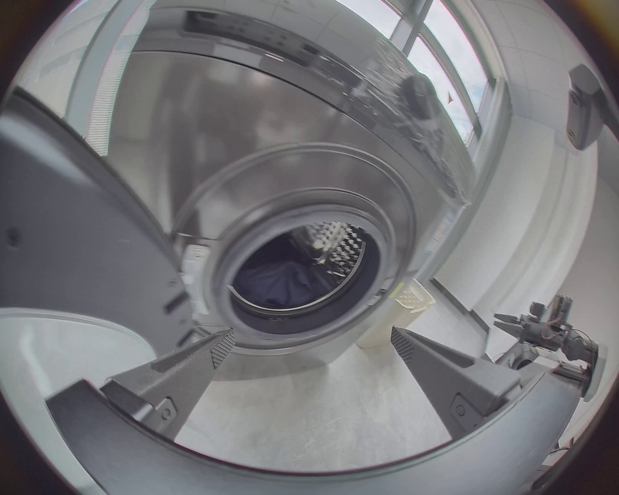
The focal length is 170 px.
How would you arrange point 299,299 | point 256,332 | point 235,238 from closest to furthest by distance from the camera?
point 235,238 → point 256,332 → point 299,299

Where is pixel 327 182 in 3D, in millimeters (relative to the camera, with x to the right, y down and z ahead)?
(20, -71, 177)

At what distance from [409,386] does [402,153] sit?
102.4 cm

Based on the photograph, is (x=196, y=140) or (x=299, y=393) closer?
(x=196, y=140)

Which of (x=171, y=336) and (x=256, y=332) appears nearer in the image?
(x=171, y=336)

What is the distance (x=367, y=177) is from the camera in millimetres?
185

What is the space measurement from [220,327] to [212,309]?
5.8 centimetres

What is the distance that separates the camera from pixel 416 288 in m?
0.88

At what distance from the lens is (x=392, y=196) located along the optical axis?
0.21m

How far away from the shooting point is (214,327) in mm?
257

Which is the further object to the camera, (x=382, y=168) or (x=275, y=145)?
(x=382, y=168)

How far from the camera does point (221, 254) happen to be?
7.23 inches

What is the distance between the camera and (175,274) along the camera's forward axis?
0.12 meters

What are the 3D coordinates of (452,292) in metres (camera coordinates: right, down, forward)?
(1.971, 0.624, 1.842)

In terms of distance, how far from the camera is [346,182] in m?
0.18

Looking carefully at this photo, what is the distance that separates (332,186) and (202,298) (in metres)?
0.23

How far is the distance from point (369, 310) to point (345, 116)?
0.42 m

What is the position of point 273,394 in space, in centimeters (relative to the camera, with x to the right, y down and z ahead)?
(-12.3, 50.7, 45.3)

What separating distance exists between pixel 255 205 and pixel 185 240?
8.7cm

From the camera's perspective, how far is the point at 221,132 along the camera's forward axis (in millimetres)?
112

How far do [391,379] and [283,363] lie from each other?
0.60 metres

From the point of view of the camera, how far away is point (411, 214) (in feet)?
0.81

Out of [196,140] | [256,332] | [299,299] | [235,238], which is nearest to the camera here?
[196,140]
